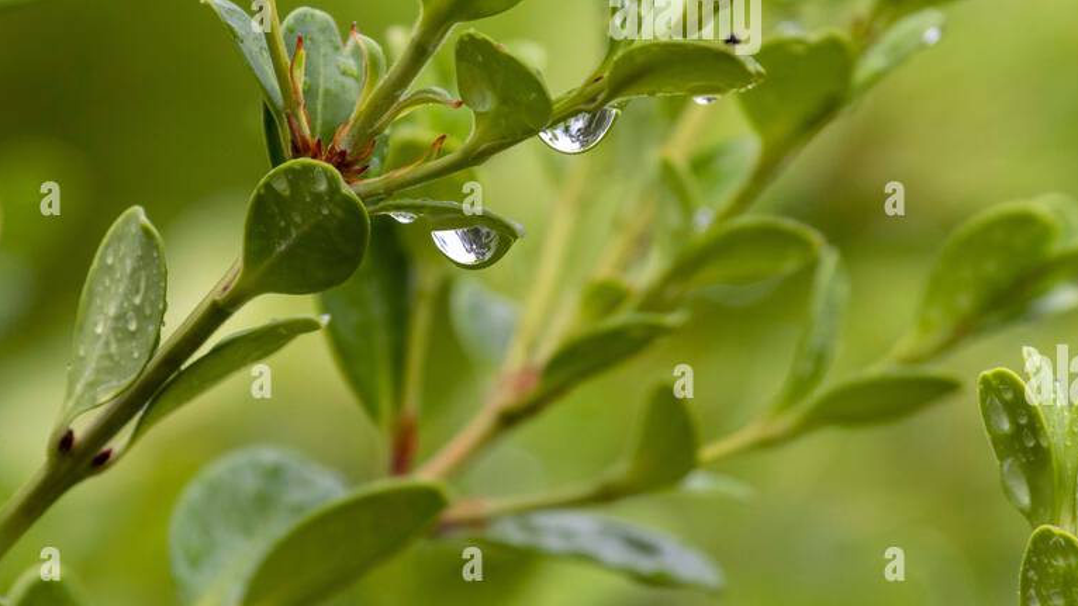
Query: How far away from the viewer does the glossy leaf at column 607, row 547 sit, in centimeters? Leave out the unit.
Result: 19.3
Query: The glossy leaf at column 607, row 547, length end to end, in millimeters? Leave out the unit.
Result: 18
